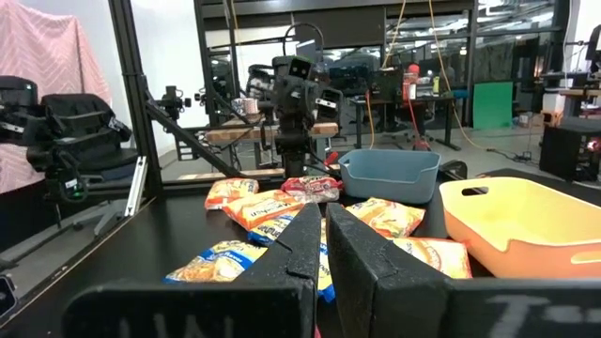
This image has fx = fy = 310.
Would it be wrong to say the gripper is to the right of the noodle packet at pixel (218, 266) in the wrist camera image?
no
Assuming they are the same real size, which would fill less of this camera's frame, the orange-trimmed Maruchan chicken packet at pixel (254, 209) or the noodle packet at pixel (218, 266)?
the orange-trimmed Maruchan chicken packet
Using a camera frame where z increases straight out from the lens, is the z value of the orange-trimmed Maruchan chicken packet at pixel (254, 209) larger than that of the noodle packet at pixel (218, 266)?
yes
